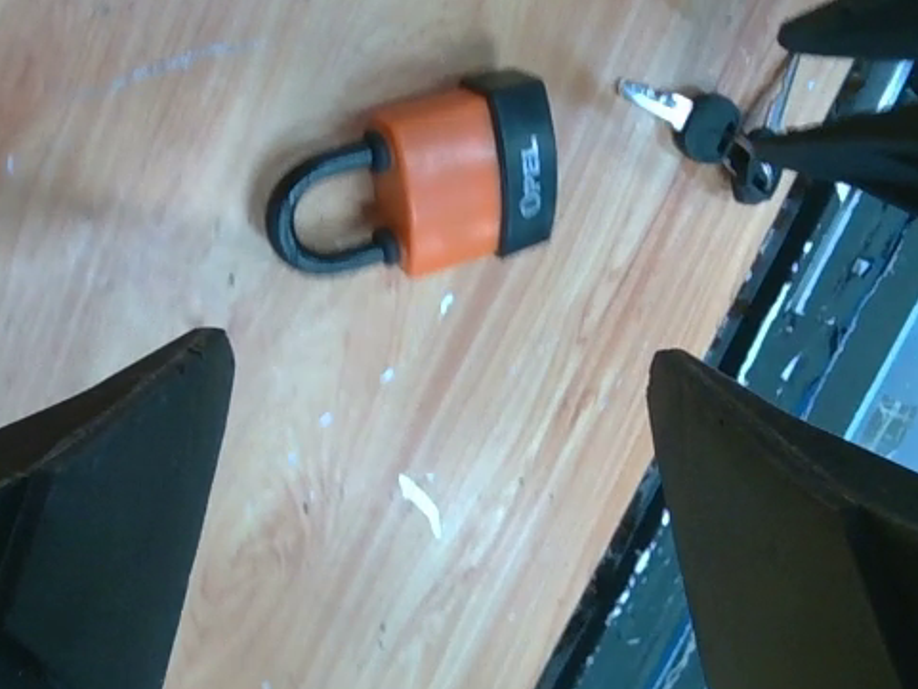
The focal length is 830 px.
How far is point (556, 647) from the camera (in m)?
0.356
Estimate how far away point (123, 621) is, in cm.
10.1
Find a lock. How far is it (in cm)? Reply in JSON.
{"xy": [457, 147], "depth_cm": 19.4}
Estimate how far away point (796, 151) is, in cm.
22.4
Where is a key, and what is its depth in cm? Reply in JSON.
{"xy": [703, 119], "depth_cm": 26.1}
